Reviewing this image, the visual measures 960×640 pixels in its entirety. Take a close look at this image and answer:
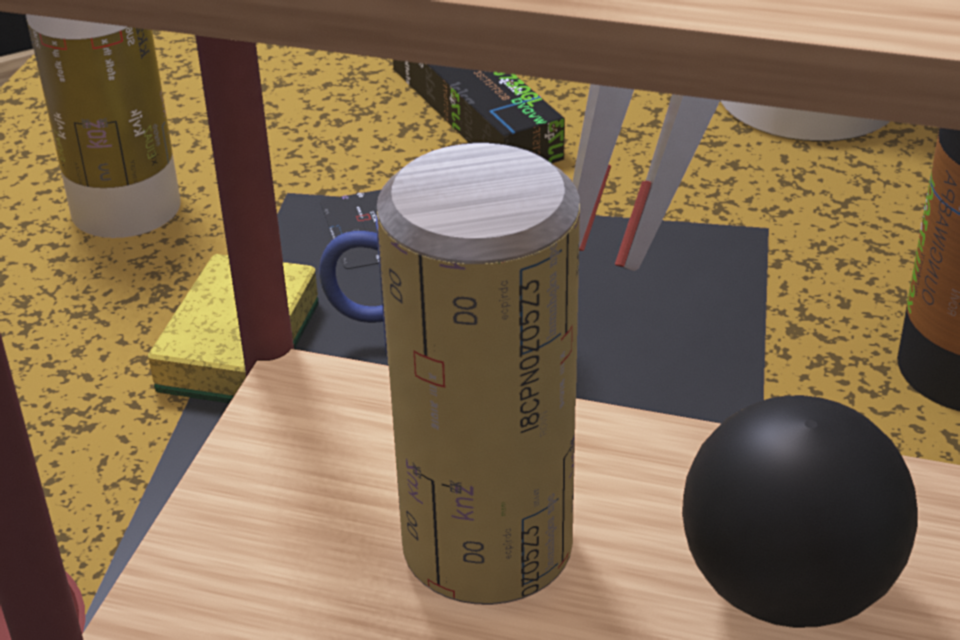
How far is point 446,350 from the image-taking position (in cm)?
40.2

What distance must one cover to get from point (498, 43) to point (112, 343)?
0.719m

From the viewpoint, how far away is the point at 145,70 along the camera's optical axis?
0.996m

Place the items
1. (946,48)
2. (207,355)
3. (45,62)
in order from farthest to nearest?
(45,62) → (207,355) → (946,48)

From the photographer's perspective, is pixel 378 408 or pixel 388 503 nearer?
pixel 388 503

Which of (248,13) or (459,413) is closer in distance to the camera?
(248,13)

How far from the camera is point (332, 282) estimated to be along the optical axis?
0.920m

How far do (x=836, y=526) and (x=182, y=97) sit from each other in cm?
88.2

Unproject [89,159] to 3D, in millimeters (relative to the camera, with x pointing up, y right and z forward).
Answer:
(105, -256, 1012)

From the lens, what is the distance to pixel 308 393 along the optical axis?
544mm

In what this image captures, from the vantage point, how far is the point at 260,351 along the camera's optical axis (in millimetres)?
556

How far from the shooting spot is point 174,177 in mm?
1063

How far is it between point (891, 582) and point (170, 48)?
0.959 meters

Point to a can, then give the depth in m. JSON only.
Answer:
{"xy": [482, 367], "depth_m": 0.403}

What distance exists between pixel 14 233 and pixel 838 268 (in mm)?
555

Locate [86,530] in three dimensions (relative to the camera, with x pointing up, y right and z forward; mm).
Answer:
(-113, -212, 831)

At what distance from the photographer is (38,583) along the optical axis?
413 millimetres

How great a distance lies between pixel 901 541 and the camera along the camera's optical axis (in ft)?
1.392
